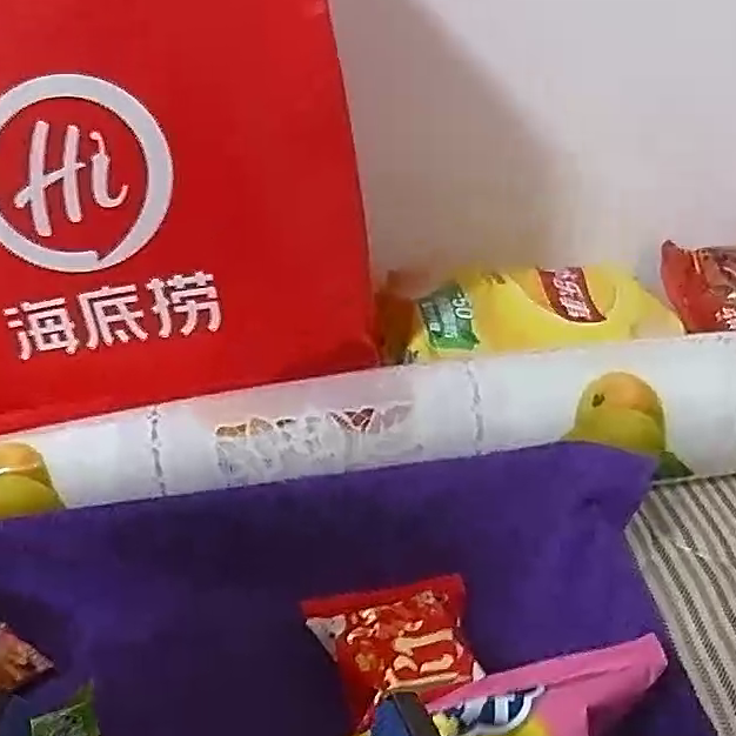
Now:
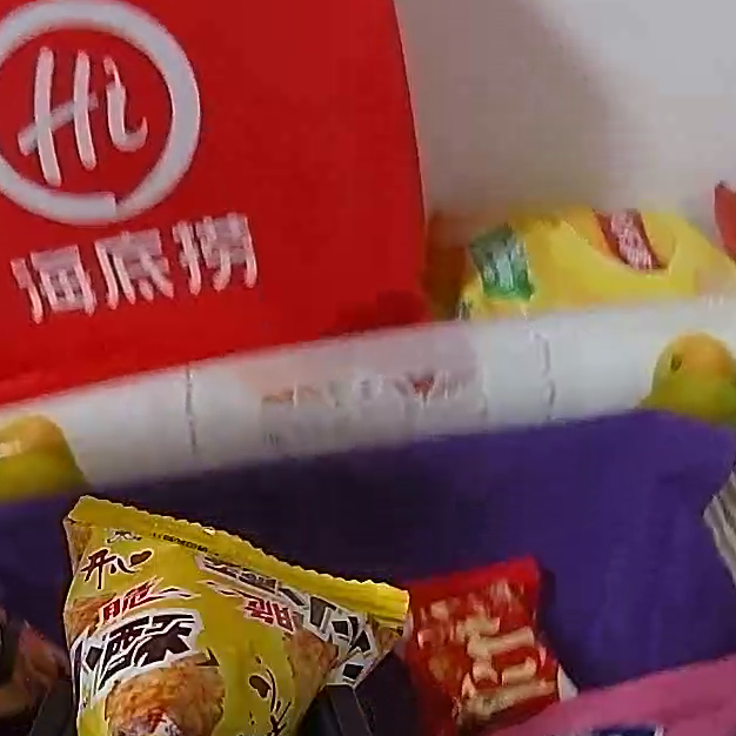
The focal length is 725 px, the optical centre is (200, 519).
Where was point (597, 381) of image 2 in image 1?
[523, 415]
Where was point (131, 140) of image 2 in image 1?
[112, 201]
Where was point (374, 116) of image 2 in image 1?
[324, 182]
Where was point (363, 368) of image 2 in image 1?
[312, 405]
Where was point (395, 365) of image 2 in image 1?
[339, 402]
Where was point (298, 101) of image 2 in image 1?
[257, 169]
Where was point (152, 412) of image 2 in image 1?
[121, 441]
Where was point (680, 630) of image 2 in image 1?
[592, 631]
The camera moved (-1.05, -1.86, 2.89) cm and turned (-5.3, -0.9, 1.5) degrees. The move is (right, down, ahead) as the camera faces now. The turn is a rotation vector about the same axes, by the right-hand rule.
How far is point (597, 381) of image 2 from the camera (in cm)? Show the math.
Match in image 1: (523, 415)
Lens distortion: too large to triangulate
Estimated depth ≈ 21.7 cm
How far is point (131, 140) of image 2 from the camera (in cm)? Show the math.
Match in image 1: (112, 201)
Lens distortion: too large to triangulate
Estimated depth ≈ 22.2 cm
